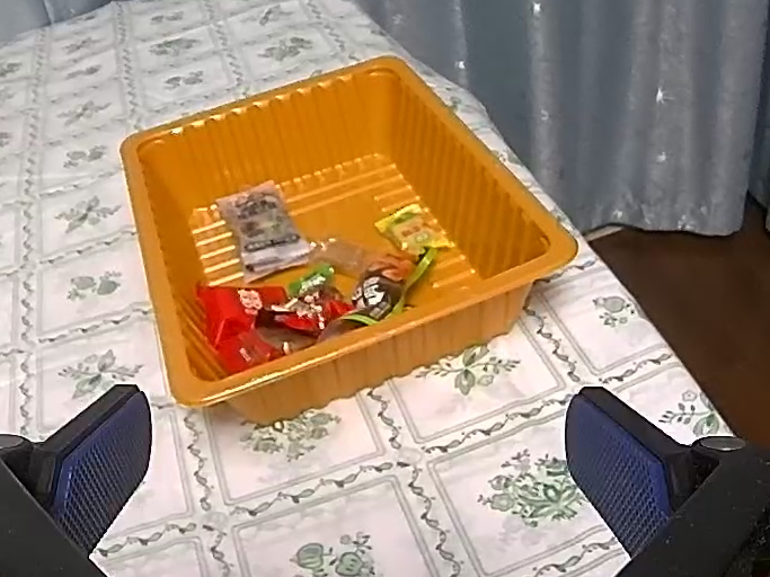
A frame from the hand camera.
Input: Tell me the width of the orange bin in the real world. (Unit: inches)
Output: It's about 8.4 in across.
